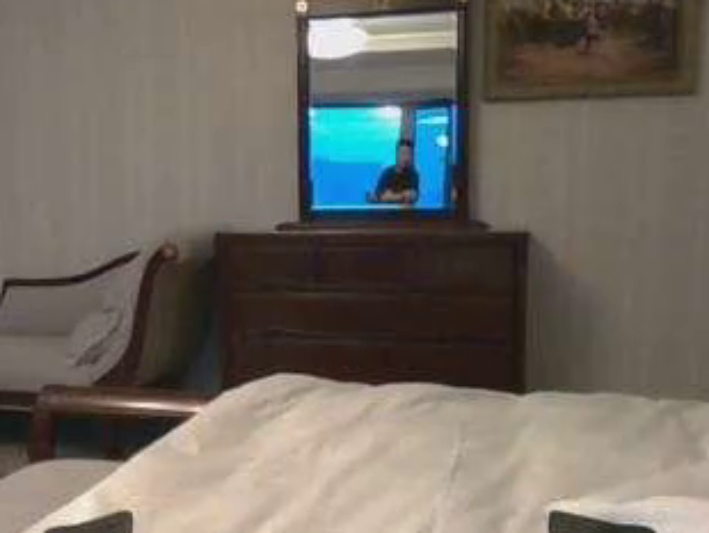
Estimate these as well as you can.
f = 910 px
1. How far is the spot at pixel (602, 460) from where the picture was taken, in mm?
1315 millimetres
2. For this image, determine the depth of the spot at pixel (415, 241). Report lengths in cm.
324.9 centimetres
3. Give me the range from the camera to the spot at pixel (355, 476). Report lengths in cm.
121.5 centimetres
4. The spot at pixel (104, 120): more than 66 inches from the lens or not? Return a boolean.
true
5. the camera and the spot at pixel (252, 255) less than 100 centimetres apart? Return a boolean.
false
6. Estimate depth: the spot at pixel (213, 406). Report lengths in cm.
159.9 centimetres
